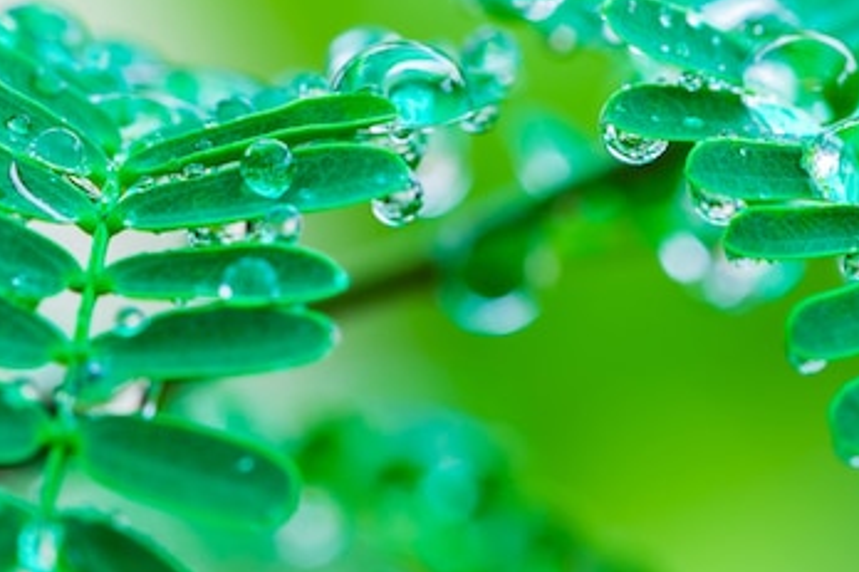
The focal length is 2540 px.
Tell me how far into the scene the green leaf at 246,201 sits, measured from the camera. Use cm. ~11.0cm
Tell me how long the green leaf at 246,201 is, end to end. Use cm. ~1.3cm
